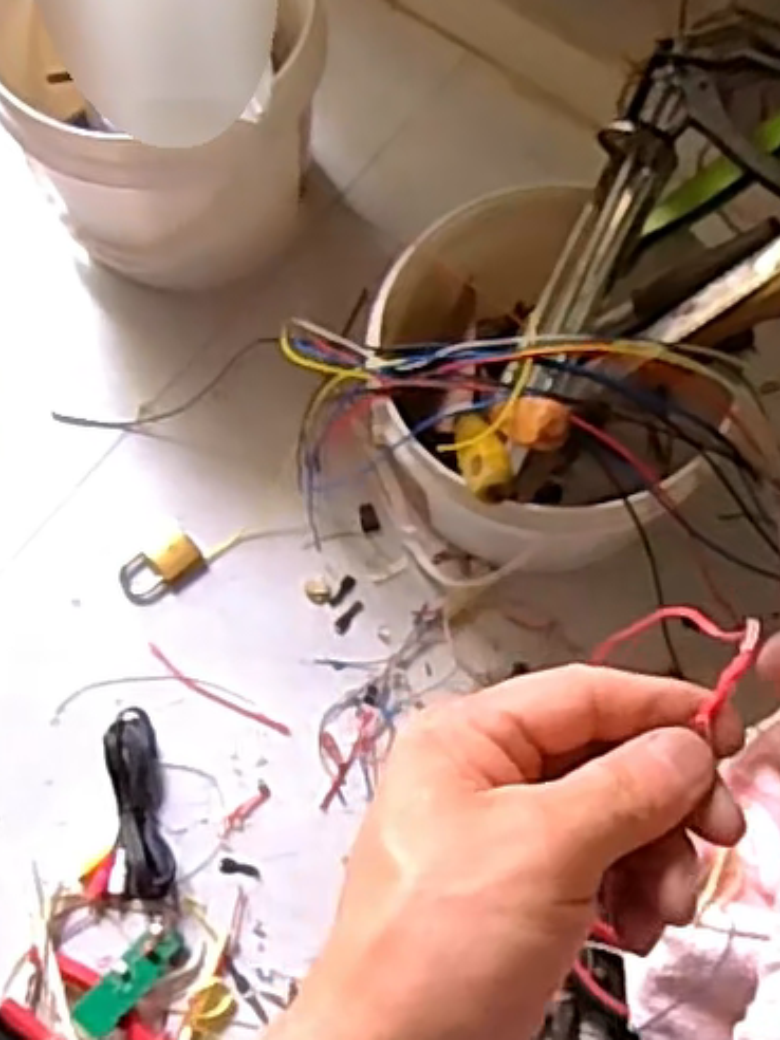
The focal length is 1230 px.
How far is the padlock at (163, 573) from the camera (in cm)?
88.4
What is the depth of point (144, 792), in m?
0.803
